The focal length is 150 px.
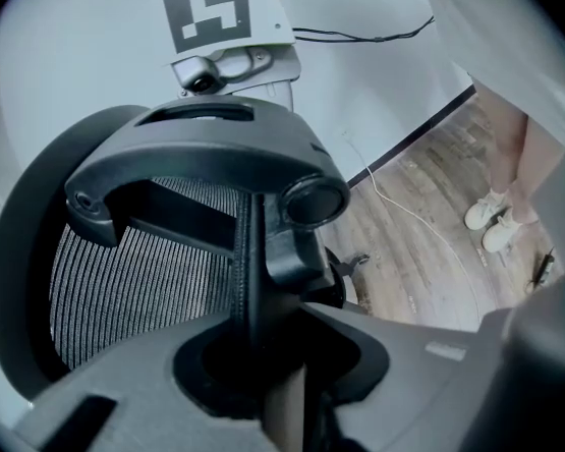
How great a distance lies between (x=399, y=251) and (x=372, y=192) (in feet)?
1.564

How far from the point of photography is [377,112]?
724mm

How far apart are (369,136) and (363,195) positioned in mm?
436

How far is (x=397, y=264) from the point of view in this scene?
819 millimetres

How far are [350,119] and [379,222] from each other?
0.680m

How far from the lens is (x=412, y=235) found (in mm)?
789

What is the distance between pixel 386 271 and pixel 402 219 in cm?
34.5

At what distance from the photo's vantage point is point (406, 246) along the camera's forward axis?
31.63 inches

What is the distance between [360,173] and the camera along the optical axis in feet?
3.612

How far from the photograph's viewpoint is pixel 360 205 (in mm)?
1129

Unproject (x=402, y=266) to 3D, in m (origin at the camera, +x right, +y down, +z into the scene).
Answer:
(0.727, 0.232, 0.790)

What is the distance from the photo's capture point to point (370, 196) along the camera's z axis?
1082 millimetres

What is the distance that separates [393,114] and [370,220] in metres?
0.715

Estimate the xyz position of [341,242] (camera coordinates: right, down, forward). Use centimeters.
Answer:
(46.6, 13.0, 117.6)

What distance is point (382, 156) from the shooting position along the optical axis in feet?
3.181

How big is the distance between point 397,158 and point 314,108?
2.399 feet

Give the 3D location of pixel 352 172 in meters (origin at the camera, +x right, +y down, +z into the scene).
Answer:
(0.530, -0.403, 1.087)

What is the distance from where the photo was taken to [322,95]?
0.651 m
